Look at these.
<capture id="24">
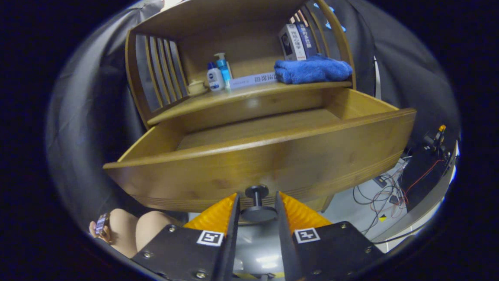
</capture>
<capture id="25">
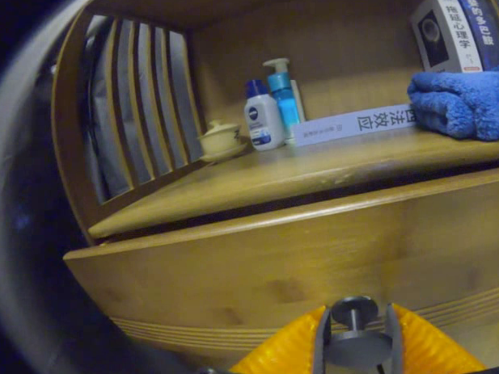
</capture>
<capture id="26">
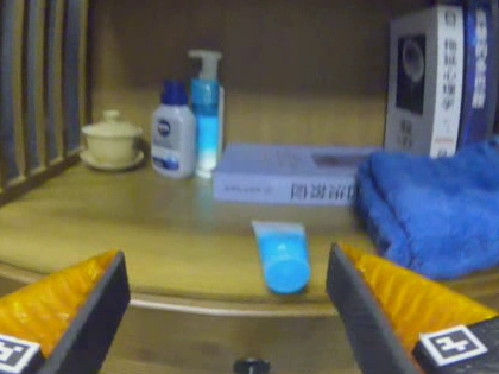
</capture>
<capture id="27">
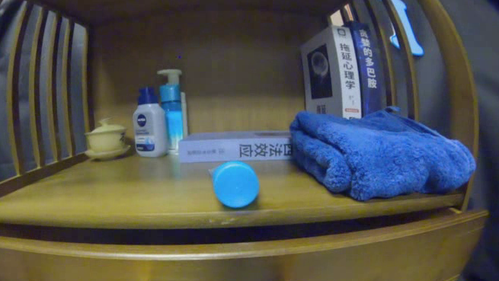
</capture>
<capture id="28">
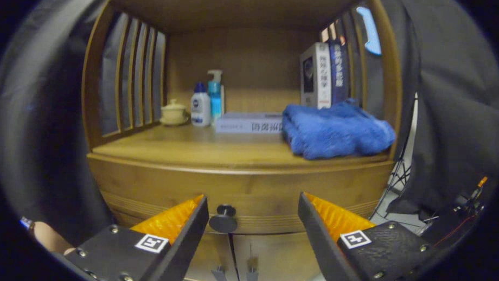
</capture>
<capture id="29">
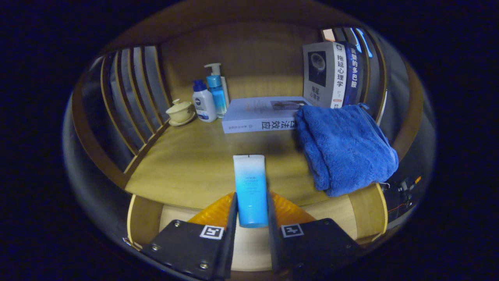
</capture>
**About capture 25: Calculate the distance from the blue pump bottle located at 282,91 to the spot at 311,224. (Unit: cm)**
35.9 cm.

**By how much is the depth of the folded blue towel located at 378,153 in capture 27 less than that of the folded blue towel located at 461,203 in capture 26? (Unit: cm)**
9.7 cm.

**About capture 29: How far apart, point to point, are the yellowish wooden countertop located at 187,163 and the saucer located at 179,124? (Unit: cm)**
18.7 cm.

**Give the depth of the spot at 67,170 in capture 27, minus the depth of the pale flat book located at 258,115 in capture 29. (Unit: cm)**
5.4 cm.

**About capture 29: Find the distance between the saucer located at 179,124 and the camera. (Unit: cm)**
33.2 cm.

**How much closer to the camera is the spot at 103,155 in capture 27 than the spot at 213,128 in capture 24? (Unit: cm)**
7.8 cm.

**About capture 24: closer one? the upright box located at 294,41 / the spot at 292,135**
The spot at 292,135.

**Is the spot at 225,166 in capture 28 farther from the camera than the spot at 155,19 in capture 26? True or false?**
False.

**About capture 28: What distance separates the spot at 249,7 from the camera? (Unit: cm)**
34.1 cm.

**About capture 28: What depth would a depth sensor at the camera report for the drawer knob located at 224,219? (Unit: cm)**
21.0 cm.

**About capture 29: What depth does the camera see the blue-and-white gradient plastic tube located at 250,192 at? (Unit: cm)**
12.8 cm.

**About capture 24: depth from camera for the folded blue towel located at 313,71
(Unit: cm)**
23.9 cm.

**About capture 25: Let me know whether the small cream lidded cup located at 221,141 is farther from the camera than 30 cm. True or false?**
True.

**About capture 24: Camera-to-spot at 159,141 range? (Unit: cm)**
32.7 cm.

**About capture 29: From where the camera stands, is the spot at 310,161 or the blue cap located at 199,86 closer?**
The spot at 310,161.

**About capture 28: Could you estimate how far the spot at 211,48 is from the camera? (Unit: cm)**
51.3 cm.

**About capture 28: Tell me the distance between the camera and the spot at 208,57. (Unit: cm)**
52.1 cm.

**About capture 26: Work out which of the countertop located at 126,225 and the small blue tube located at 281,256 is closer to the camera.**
The small blue tube.

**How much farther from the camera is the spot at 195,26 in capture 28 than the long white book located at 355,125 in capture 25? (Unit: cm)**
13.3 cm.

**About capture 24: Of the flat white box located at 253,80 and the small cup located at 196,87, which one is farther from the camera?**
The small cup.

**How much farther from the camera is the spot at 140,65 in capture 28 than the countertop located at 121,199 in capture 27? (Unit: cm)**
18.2 cm.

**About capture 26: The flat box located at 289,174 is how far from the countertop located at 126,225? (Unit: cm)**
18.7 cm.

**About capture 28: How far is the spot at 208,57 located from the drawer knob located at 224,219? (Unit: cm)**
54.4 cm.

